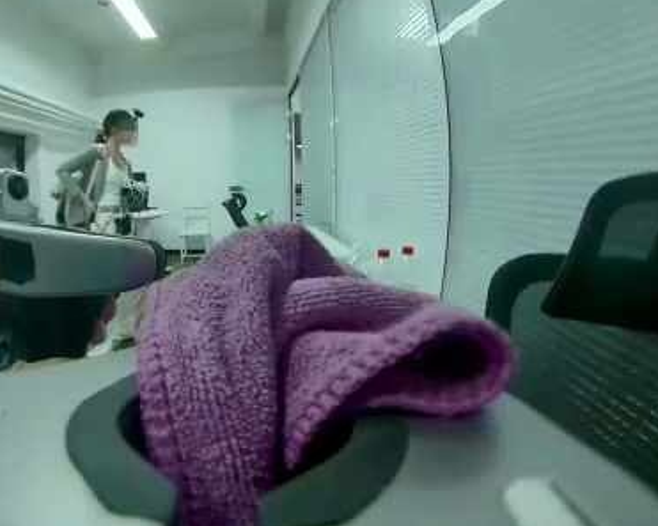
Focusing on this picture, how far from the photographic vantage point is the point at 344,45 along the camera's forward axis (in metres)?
1.325

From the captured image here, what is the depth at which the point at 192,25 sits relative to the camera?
2.395 m

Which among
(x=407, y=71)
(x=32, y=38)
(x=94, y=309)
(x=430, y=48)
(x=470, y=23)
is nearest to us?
(x=94, y=309)

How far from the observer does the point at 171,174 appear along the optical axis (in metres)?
3.179

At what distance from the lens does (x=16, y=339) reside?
0.300ft

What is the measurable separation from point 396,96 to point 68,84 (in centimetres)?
411.1

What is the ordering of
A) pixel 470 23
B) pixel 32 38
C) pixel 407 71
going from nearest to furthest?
pixel 470 23, pixel 407 71, pixel 32 38

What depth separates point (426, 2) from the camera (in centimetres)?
65.6

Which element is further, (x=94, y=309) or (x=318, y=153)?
(x=318, y=153)

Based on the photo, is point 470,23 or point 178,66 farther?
point 178,66

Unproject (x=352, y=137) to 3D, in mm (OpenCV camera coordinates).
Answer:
(160, -711, 1461)

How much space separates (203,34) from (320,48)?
99.25 inches

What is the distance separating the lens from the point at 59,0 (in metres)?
1.005

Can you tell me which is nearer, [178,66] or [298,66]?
[298,66]

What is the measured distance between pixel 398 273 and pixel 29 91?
3.272m

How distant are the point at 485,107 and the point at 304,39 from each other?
2.339 m

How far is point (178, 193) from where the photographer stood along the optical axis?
3.292 metres

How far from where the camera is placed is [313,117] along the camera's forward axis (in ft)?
7.200

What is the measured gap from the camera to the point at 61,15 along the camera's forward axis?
1.207 m

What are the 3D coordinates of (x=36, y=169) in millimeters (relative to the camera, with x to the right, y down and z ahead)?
(-3574, -992, 1910)

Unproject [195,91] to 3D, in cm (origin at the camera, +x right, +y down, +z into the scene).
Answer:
(-180.3, -242.7, 295.0)

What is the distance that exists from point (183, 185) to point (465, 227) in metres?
3.613

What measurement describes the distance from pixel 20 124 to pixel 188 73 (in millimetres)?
2426
